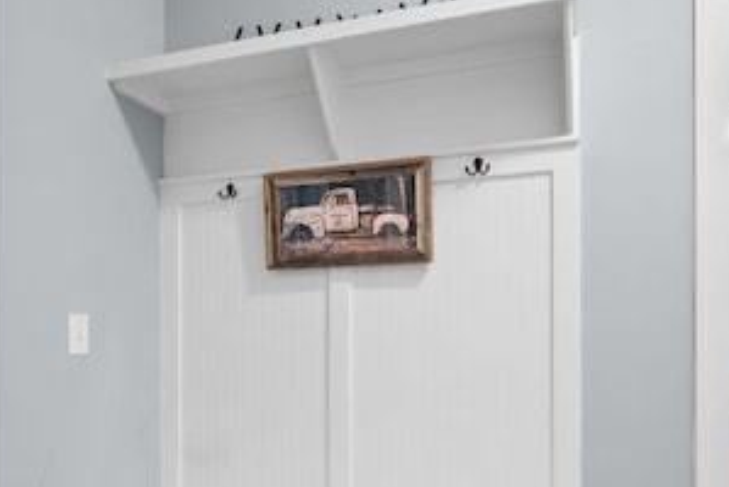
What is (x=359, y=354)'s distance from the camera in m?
2.26

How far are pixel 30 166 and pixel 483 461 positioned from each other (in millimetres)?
1518

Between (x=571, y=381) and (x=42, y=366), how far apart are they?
57.8 inches

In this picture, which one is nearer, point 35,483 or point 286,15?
point 35,483

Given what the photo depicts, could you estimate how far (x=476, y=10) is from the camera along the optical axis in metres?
2.01

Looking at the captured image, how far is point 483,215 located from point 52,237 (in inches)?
48.7

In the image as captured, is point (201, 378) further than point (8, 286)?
Yes

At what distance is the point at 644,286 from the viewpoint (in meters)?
2.03

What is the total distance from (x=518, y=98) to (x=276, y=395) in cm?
117

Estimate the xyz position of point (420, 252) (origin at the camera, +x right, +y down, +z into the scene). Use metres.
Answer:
(0.16, 0.03, 2.19)

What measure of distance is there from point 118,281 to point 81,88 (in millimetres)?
587

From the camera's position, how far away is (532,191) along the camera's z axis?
2121 mm

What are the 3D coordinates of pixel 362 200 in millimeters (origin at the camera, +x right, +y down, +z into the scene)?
(-13, -120, 2270)

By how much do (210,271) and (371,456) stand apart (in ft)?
2.72

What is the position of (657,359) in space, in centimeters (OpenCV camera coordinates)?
(79, 32, 199)

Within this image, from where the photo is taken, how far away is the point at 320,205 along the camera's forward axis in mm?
2312

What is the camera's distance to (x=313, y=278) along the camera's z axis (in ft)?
7.67

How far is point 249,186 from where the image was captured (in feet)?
7.98

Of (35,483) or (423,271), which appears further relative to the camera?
(423,271)

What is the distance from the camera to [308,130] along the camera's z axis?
243 centimetres

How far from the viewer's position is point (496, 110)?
2247 millimetres
